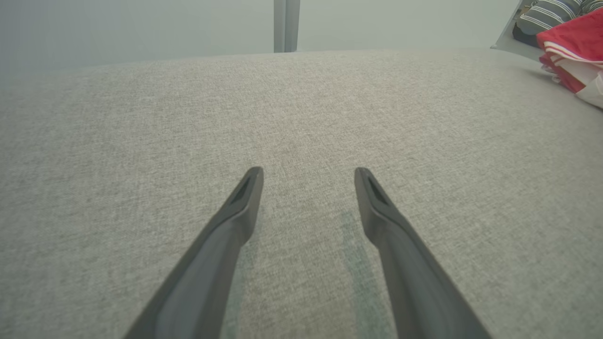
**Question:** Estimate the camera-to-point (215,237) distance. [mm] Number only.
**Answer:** 72

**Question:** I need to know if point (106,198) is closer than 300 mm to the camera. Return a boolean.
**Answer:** True

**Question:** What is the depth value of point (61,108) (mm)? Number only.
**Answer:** 155

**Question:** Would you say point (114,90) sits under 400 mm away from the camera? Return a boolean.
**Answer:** True

